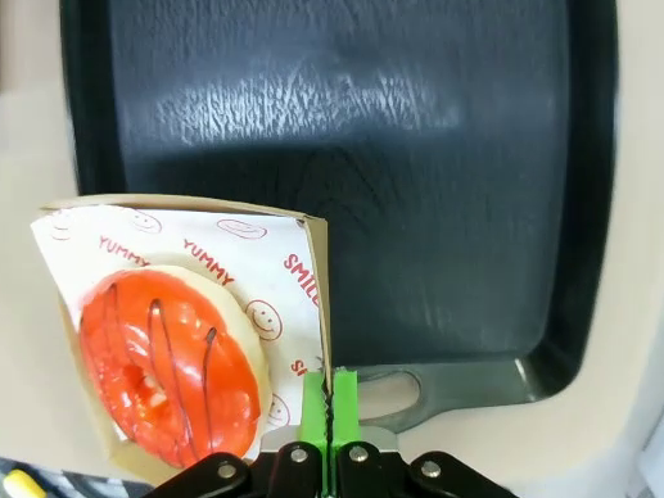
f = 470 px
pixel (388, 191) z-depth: 25.0 centimeters
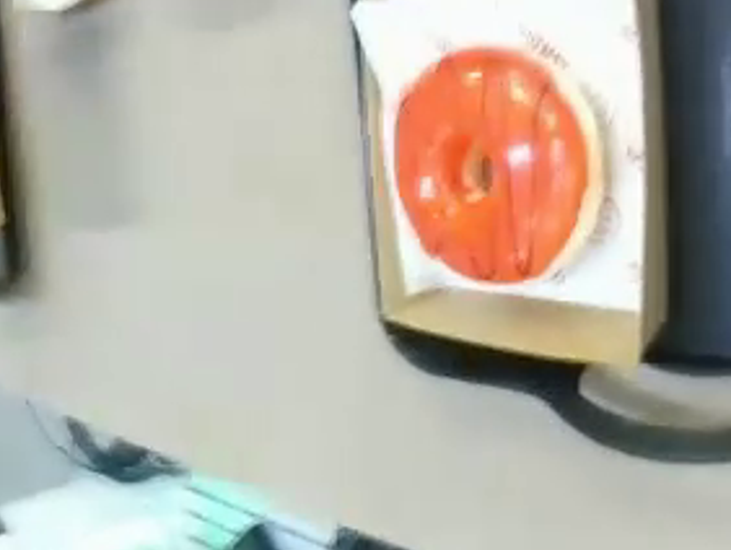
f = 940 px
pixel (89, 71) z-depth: 65.6 centimeters
